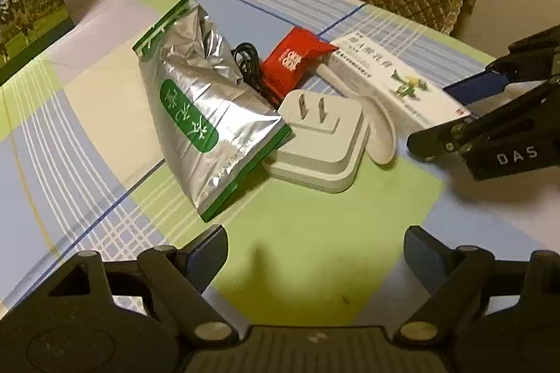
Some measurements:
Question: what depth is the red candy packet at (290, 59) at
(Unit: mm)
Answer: 272 millimetres.

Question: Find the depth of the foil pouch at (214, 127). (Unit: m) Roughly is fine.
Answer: 0.22 metres.

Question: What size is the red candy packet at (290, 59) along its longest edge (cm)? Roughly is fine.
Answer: 6 centimetres.

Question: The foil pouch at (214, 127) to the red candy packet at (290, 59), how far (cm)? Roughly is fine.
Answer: 9 centimetres.

